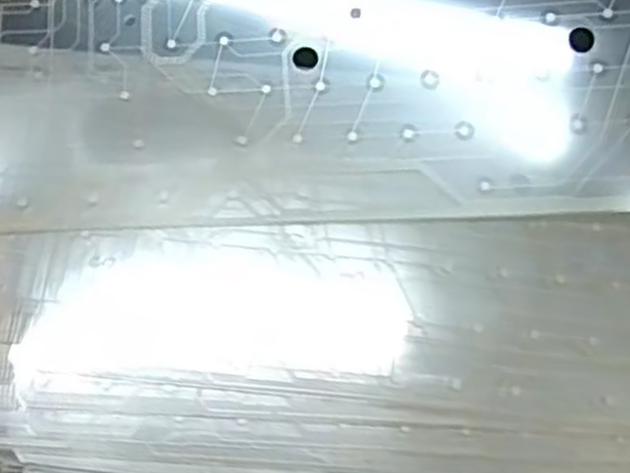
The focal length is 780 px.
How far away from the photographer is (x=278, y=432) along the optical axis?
238mm

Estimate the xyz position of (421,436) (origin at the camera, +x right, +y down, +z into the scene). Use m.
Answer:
(0.031, 0.059, 0.244)

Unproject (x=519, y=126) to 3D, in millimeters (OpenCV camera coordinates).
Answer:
(67, -38, 269)

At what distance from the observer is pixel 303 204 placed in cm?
25.8

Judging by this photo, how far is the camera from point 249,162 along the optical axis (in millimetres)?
260

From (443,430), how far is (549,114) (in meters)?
0.109

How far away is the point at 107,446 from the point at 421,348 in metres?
0.099

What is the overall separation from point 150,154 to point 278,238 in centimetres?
5.1

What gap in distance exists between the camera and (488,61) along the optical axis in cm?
27.1

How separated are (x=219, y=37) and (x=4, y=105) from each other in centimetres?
7.9

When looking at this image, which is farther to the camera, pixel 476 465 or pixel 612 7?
pixel 612 7

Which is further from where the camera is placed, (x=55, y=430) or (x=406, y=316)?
(x=406, y=316)

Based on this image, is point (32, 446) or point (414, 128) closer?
point (32, 446)

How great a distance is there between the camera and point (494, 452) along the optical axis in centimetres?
24.7

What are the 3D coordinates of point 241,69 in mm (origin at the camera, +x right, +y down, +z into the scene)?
(-26, -59, 268)

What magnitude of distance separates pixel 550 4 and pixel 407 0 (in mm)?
48

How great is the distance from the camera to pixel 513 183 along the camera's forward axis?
26.6 cm

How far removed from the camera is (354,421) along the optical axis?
0.242 metres

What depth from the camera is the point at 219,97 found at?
0.872 feet

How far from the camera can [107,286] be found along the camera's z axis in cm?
24.3

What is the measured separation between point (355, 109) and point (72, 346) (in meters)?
0.121
